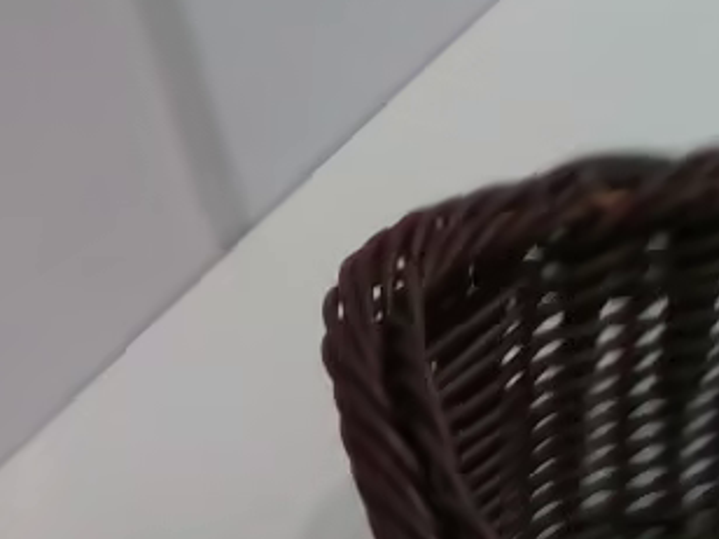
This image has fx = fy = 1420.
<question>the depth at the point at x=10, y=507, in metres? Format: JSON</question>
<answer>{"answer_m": 0.427}</answer>
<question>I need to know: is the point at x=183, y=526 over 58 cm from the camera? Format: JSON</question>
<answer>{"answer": false}</answer>
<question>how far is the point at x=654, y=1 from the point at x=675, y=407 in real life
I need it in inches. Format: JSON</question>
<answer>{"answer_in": 9.0}</answer>
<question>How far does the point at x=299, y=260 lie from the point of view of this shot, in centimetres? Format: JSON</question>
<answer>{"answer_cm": 48.5}</answer>
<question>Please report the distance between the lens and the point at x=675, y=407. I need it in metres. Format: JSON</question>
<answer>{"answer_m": 0.369}</answer>
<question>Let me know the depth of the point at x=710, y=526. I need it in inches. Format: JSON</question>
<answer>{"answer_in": 15.5}</answer>
